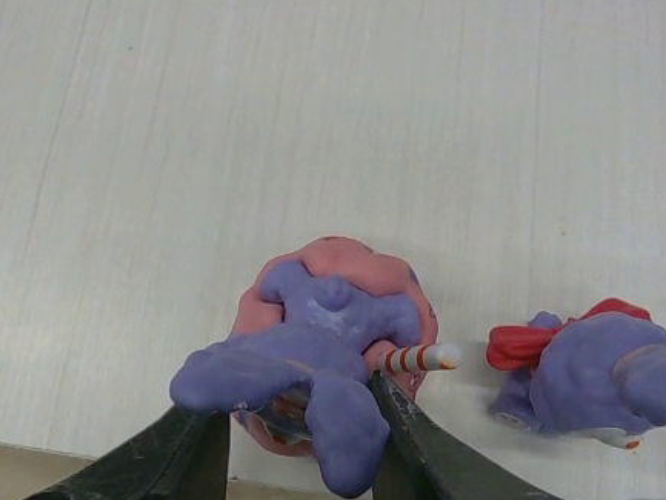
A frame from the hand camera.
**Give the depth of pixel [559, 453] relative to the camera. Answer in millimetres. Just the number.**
174

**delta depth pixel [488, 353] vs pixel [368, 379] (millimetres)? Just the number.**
23

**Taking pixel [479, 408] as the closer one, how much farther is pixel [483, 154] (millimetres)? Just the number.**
27

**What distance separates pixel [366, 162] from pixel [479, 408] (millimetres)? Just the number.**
88

